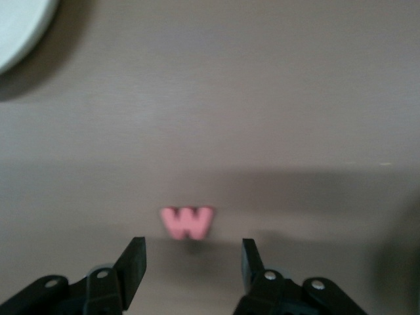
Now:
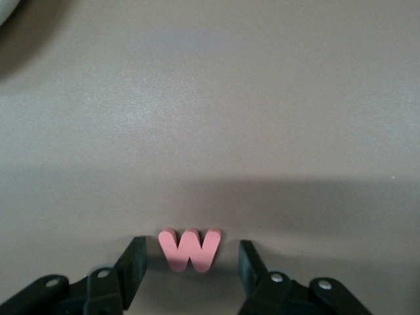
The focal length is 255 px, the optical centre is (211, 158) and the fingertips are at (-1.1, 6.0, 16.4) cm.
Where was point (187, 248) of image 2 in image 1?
[184, 221]
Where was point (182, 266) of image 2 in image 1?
[181, 235]
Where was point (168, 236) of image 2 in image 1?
[168, 211]
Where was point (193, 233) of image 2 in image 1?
[190, 209]
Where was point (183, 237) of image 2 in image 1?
[181, 212]
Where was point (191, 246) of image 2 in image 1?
[187, 219]
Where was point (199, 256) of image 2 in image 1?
[195, 227]
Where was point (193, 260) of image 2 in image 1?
[189, 230]
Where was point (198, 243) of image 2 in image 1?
[194, 217]
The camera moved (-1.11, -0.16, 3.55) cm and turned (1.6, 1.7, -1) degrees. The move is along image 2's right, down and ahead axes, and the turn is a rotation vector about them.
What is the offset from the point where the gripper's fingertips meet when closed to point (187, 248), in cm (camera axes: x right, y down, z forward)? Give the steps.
In image 1: (184, 221)
Lens distortion: small
Corrected for the turn = (184, 221) rotated by (-1.6, -1.7, 1) degrees = (175, 228)
Disparity in y = 228 − 248 = -20 px
Pixels from centre = 228 − 158 = 70 px
Depth = (focal length × move down − pixels from centre × move ahead) / disparity = (255 × (-0.16) − 70 × 3.55) / (-20) = (-40.8 − 248.5) / (-20) = -289.3 / (-20) = 14.5 cm
Right of the camera = (x − centre x) × depth / focal length = (187 − 211) × 14.5 / 255 = -1.4 cm
Down from the camera = (y − centre y) × depth / focal length = (248 − 158) × 14.5 / 255 = 5.1 cm
From the fingertips = (right, down, depth) − fingertips = (-1.4, 5.1, 14.5) − (-1.1, 6.0, 16.4) = (-0.3, -0.9, -1.9) cm
Would the fingertips close on that exact spot? maybe
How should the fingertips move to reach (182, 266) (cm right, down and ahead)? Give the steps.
In image 1: (181, 235)
Lens distortion: small
Corrected for the turn = (181, 235) rotated by (-1.6, -1.7, 1) degrees = (172, 243)
Disparity in y = 243 − 266 = -23 px
Pixels from centre = 243 − 158 = 85 px
Depth = (focal length × move down − pixels from centre × move ahead) / disparity = (255 × (-0.16) − 85 × 3.55) / (-23) = (-40.8 − 301.75) / (-23) = -342.55 / (-23) = 14.9 cm
Right of the camera = (x − centre x) × depth / focal length = (182 − 211) × 14.9 / 255 = -1.7 cm
Down from the camera = (y − centre y) × depth / focal length = (266 − 158) × 14.9 / 255 = 6.3 cm
From the fingertips = (right, down, depth) − fingertips = (-1.7, 6.3, 14.9) − (-1.1, 6.0, 16.4) = (-0.6, 0.3, -1.5) cm
Would the fingertips close on that exact spot? yes
